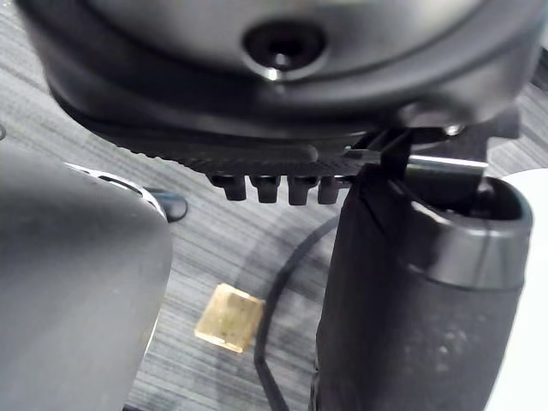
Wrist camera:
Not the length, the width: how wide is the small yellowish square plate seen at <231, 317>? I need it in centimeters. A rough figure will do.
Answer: I'd estimate 13 cm.
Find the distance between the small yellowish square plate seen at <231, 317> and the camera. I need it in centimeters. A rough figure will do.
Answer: Looks like 59 cm.
